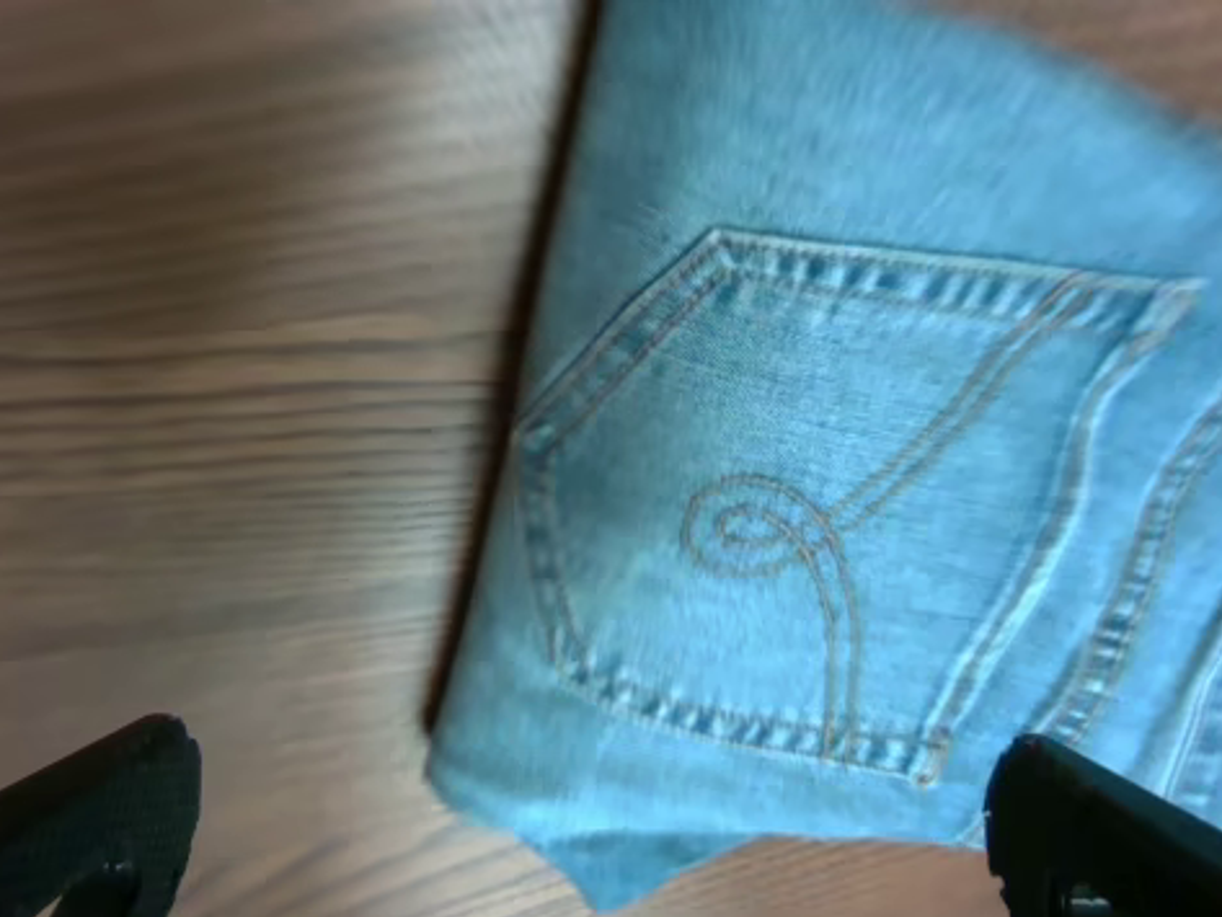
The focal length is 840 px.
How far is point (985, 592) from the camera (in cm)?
21.5
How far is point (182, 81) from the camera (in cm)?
17.2
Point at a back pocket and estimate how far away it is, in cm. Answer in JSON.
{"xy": [807, 440], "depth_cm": 18.5}
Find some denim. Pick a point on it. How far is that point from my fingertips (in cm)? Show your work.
Where the fingertips would meet: at (591, 764), depth ≈ 9.5 cm
Denim: at (967, 437), depth ≈ 19.5 cm
Forward = object depth - fingertip depth = 19.5 - 9.5 = 10.0 cm
Right of the fingertips ≈ 8.7 cm
Down from the fingertips ≈ -4.1 cm
Distance = √(forward² + right² + down²) = √(10.0² + 8.7² + (-4.1)²) = 13.9 cm
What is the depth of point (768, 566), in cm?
19.5
